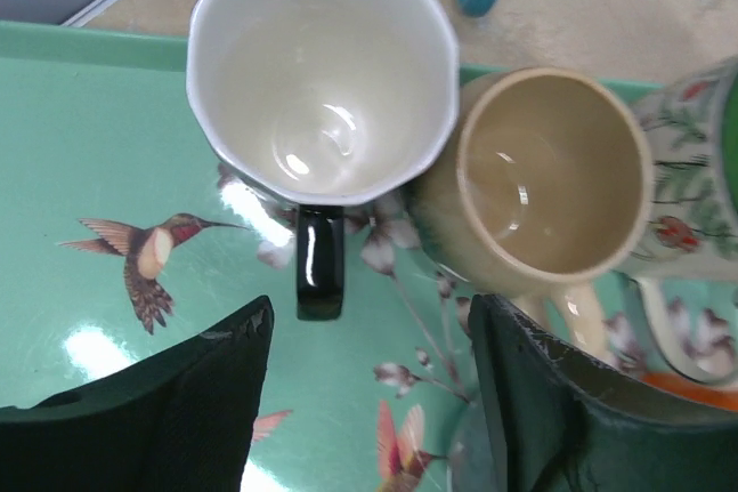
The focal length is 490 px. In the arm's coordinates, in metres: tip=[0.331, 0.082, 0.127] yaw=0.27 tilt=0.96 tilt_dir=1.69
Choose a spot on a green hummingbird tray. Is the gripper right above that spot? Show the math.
Green hummingbird tray: at (19, 150)
Spot straight below the gripper: (344, 293)
Gap right in the picture ≈ -0.153 m
Gap up in the picture ≈ 0.065 m
Picture right, in the arm's axes = (cos(yaw), sin(yaw)) = (cos(0.27), sin(0.27)) = (0.964, 0.267)
Picture up, in the arm's axes = (-sin(yaw), cos(yaw)) = (-0.267, 0.964)
Move = gap right · picture right + gap up · picture up = -0.153 · (0.964, 0.267) + 0.065 · (-0.267, 0.964) = (-0.165, 0.022) m
Target = tip + move = (0.331, 0.082) + (-0.165, 0.022) = (0.166, 0.104) m
Distance to move = √((-0.165)² + 0.022²) = 0.166 m
Lined up (within 0.02 m)? 0.166 ≥ 0.02, so no
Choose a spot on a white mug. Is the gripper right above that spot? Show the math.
White mug: at (322, 70)
Spot straight below the gripper: (344, 293)
Gap right in the picture ≈ -0.019 m
Gap up in the picture ≈ 0.080 m
Picture right, in the arm's axes = (cos(yaw), sin(yaw)) = (cos(0.27), sin(0.27)) = (0.964, 0.267)
Picture up, in the arm's axes = (-sin(yaw), cos(yaw)) = (-0.267, 0.964)
Move = gap right · picture right + gap up · picture up = -0.019 · (0.964, 0.267) + 0.080 · (-0.267, 0.964) = (-0.040, 0.072) m
Target = tip + move = (0.331, 0.082) + (-0.040, 0.072) = (0.291, 0.154) m
Distance to move = √((-0.040)² + 0.072²) = 0.082 m
Lined up (within 0.02 m)? 0.082 ≥ 0.02, so no
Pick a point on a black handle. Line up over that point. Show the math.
Black handle: at (318, 264)
Spot straight below the gripper: (344, 293)
Gap right in the picture ≈ -0.019 m
Gap up in the picture ≈ 0.011 m
Picture right, in the arm's axes = (cos(yaw), sin(yaw)) = (cos(0.27), sin(0.27)) = (0.964, 0.267)
Picture up, in the arm's axes = (-sin(yaw), cos(yaw)) = (-0.267, 0.964)
Move = gap right · picture right + gap up · picture up = -0.019 · (0.964, 0.267) + 0.011 · (-0.267, 0.964) = (-0.021, 0.006) m
Target = tip + move = (0.331, 0.082) + (-0.021, 0.006) = (0.310, 0.088) m
Distance to move = √((-0.021)² + 0.006²) = 0.022 m
Lined up before moving (within 0.02 m)? 0.022 ≥ 0.02, so no
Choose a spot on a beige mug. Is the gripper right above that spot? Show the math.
Beige mug: at (550, 178)
Spot straight below the gripper: (344, 293)
Gap right in the picture ≈ 0.098 m
Gap up in the picture ≈ 0.058 m
Picture right, in the arm's axes = (cos(yaw), sin(yaw)) = (cos(0.27), sin(0.27)) = (0.964, 0.267)
Picture up, in the arm's axes = (-sin(yaw), cos(yaw)) = (-0.267, 0.964)
Move = gap right · picture right + gap up · picture up = 0.098 · (0.964, 0.267) + 0.058 · (-0.267, 0.964) = (0.079, 0.082) m
Target = tip + move = (0.331, 0.082) + (0.079, 0.082) = (0.410, 0.164) m
Distance to move = √(0.079² + 0.082²) = 0.114 m
Lined up (within 0.02 m)? 0.114 ≥ 0.02, so no
